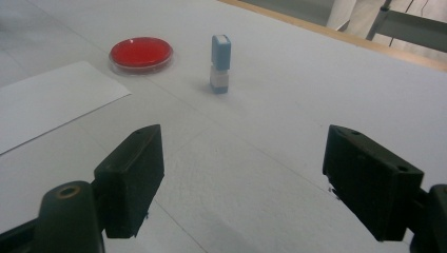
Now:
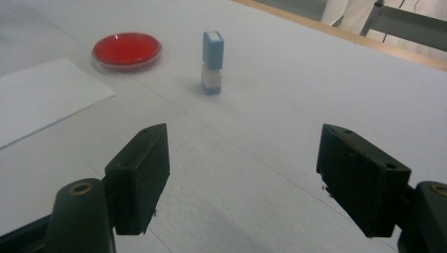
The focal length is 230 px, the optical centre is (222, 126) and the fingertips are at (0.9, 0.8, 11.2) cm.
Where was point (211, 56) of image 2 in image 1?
[219, 58]
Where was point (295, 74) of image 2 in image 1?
[300, 75]
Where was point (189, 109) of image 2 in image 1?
[198, 106]
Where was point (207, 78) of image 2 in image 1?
[215, 78]
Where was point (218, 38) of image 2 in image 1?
[226, 41]
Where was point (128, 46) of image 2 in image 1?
[141, 50]
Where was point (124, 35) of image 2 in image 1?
[139, 39]
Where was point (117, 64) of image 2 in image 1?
[132, 66]
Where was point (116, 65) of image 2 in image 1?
[131, 67]
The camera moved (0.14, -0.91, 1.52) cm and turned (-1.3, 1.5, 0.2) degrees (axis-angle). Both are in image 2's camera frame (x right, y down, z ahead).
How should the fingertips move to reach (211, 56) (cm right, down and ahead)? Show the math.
Match in image 1: (219, 58)
Lens distortion: small
Corrected for the turn = (219, 58) rotated by (1.3, -1.5, -0.2) degrees = (213, 52)
Shift in y = 52 - 56 = -4 px, too small to triangulate
Depth ≈ 21.2 cm
Right of the camera = (x - centre x) * depth / focal length = (211 - 222) * 21.2 / 230 = -1.0 cm
Down from the camera = (y - centre y) * depth / focal length = (56 - 126) * 21.2 / 230 = -6.5 cm
From the fingertips = (right, down, depth) - fingertips = (-1.0, -6.5, 21.2) - (0.9, 0.8, 11.2) = (-1.9, -7.3, 10.0) cm
Is that point where the fingertips would close? no
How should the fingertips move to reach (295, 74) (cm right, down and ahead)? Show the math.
Match in image 1: (300, 75)
Lens distortion: small
Corrected for the turn = (300, 75) rotated by (1.3, -1.5, -0.2) degrees = (294, 70)
Shift in y = 70 - 74 = -4 px, too small to triangulate
Depth ≈ 28.4 cm
Right of the camera = (x - centre x) * depth / focal length = (295 - 222) * 28.4 / 230 = 9.0 cm
Down from the camera = (y - centre y) * depth / focal length = (74 - 126) * 28.4 / 230 = -6.4 cm
From the fingertips = (right, down, depth) - fingertips = (9.0, -6.4, 28.4) - (0.9, 0.8, 11.2) = (8.1, -7.2, 17.2) cm
Is that point where the fingertips would close? no
